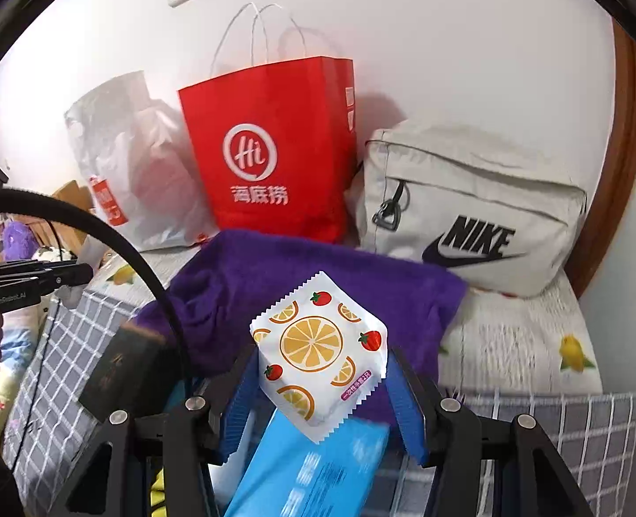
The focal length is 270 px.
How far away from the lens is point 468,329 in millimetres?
281

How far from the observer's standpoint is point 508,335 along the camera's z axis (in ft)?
0.868

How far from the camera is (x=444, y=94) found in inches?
13.27

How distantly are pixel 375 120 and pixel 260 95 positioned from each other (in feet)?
0.657

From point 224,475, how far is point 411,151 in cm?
38.0

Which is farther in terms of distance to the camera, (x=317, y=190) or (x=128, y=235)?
(x=128, y=235)

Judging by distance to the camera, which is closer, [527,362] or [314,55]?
[527,362]

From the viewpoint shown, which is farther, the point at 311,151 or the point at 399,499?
the point at 311,151

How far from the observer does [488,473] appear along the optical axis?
5.86 inches

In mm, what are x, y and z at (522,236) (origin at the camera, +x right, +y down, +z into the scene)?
(253, -33, 268)

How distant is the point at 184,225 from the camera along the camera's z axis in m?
0.435

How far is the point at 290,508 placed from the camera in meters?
0.119

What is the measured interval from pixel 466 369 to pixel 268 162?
13.72 inches

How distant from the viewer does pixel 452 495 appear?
3.5 cm

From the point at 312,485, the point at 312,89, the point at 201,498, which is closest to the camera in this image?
the point at 201,498

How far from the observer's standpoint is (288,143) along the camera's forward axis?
317mm

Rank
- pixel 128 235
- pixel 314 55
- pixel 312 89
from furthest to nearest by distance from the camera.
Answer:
pixel 128 235 → pixel 314 55 → pixel 312 89

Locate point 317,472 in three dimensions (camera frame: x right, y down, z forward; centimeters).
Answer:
(-0.1, 14.1, 14.0)

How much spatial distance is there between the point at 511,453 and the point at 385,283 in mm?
295

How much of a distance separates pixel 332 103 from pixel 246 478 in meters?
0.377

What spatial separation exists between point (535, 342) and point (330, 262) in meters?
0.296

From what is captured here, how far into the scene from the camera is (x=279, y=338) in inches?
4.72

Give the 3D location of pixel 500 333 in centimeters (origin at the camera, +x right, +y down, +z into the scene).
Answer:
(22.5, 8.7, 27.0)
